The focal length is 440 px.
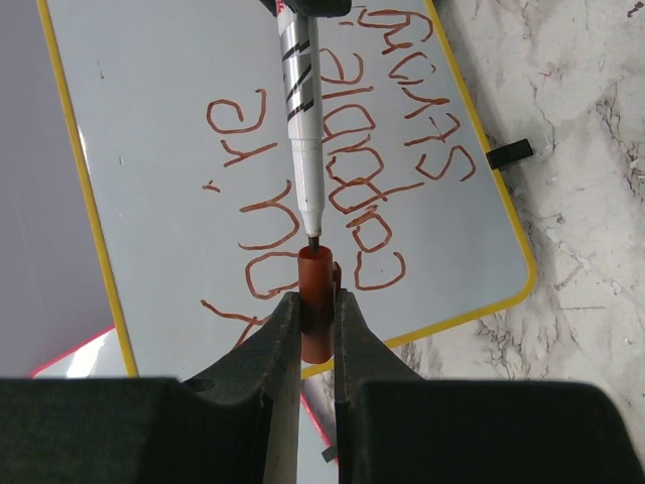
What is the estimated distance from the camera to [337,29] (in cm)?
32.5

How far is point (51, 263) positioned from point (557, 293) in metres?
0.607

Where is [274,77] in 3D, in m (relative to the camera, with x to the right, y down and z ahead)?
(-0.034, -0.118, 0.315)

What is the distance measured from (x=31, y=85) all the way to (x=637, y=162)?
0.687 m

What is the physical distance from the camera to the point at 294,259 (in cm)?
29.2

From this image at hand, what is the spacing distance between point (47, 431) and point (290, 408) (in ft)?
0.179

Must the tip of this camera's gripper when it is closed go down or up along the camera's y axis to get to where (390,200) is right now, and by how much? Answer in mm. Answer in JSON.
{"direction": "up", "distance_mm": 50}

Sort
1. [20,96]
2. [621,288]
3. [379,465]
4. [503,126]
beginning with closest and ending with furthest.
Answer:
[379,465]
[621,288]
[503,126]
[20,96]

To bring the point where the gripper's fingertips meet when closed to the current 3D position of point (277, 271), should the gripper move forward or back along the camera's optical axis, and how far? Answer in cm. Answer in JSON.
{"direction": "forward", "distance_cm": 14.1}

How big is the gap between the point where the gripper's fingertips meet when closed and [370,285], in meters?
0.146

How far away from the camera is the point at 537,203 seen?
31.7 cm

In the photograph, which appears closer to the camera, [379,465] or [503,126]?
[379,465]

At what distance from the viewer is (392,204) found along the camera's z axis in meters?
0.302

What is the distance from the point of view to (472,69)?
343mm

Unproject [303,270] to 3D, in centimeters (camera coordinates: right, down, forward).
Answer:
(-0.6, 0.9, 13.6)

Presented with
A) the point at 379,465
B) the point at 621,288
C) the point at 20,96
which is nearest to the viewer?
the point at 379,465

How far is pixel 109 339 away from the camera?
1.889 ft

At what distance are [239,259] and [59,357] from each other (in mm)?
426

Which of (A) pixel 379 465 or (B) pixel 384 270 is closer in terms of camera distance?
(A) pixel 379 465

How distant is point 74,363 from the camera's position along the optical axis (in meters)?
0.567

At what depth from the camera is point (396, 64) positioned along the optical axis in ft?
1.058

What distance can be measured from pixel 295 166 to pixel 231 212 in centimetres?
17.9

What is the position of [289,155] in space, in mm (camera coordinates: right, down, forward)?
(-22, -60, 305)

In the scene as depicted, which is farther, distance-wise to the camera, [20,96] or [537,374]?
[20,96]

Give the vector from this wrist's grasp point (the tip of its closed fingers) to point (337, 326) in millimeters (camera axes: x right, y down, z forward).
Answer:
(4, 1, -35)

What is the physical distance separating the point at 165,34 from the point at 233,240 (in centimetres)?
15.9

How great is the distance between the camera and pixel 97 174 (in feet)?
0.972
